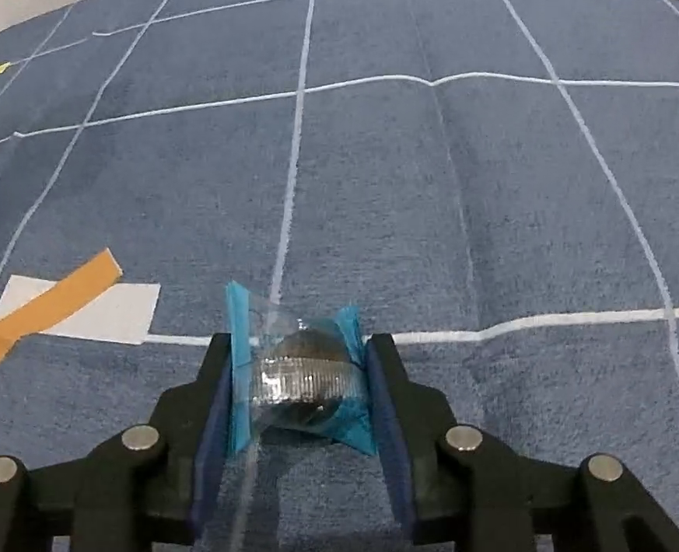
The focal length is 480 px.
Prompt: Give the depth of the round foil-wrapped snack seen at [303, 377] relative to the camera. [millimeters]
Response: 103

Prompt: What distance separates pixel [424, 259] from the camera? [millimeters]
Response: 150

Prompt: Estimate how far from the lens pixel [589, 231] is. [millimeters]
Response: 146

Prompt: How far off is pixel [88, 270] from whoever took this picture? [millimeters]
Response: 167

Prompt: Report the depth value at pixel [50, 461]. [millimeters]
Response: 124

